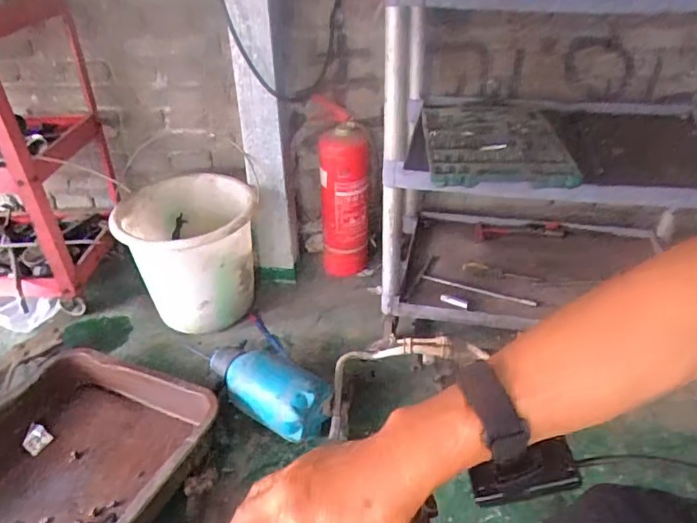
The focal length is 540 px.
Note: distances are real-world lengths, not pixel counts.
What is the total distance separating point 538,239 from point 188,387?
3.139ft

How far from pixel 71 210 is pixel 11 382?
23.11 inches

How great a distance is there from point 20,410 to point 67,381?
0.311ft

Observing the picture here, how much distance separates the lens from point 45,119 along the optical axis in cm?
129.2

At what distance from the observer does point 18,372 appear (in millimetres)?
1101

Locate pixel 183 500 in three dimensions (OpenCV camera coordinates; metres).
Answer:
(-0.279, 0.403, 0.909)

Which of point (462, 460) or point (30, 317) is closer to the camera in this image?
point (462, 460)

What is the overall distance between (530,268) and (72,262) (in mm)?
1175

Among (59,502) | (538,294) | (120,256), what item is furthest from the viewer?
(120,256)

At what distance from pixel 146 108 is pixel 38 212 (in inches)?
14.43

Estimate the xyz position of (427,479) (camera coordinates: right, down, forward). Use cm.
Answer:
(4.8, 13.4, 33.4)

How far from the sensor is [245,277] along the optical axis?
1.265 meters

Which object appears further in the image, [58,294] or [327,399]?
[58,294]

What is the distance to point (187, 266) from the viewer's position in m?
1.151

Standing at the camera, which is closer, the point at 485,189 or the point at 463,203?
the point at 485,189

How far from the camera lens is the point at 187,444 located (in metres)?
0.999

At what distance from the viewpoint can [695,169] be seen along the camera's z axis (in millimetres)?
1351

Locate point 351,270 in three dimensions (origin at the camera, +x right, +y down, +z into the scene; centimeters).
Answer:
(0.9, 2.6, 151.8)

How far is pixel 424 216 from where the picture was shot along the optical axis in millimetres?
1485

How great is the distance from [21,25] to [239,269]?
0.734 m

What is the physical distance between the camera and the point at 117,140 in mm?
1373

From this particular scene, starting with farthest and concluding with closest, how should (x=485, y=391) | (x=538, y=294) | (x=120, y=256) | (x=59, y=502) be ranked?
(x=120, y=256), (x=538, y=294), (x=59, y=502), (x=485, y=391)

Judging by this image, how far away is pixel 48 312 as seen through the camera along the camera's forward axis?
1.307 meters
